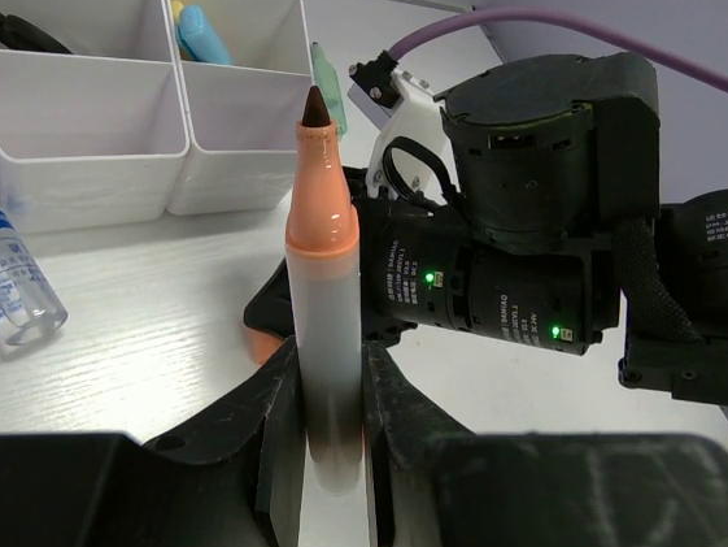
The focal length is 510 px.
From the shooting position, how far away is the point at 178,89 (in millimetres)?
283

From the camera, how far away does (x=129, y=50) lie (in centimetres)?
31.6

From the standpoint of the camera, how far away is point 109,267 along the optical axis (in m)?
0.305

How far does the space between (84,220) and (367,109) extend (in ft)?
0.591

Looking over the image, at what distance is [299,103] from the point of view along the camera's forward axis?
0.353 meters

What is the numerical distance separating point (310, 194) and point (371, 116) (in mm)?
191

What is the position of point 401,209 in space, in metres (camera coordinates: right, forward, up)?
(0.019, 0.264, 0.033)

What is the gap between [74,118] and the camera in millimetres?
285

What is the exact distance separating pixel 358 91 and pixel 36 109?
0.172 meters

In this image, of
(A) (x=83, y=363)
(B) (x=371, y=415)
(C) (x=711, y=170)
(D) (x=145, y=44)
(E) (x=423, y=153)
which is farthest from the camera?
(C) (x=711, y=170)

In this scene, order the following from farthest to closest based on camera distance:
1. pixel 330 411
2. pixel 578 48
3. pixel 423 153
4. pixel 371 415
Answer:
pixel 578 48 > pixel 423 153 > pixel 330 411 > pixel 371 415

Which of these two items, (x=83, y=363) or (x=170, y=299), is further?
(x=170, y=299)

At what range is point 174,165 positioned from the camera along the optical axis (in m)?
0.288

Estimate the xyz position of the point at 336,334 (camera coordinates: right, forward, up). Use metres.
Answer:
(-0.006, 0.104, -0.013)

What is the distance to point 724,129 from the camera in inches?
23.36

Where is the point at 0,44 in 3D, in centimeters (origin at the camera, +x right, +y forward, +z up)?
(-19.0, 26.4, 11.9)

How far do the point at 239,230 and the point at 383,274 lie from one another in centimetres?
15.4

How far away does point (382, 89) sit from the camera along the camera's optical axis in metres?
0.260

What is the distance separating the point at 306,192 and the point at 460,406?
337 millimetres

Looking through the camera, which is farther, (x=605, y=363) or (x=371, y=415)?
(x=605, y=363)

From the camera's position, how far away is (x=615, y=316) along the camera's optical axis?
21.4 cm

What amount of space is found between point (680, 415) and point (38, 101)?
632 mm

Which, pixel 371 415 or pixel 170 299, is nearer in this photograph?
pixel 371 415
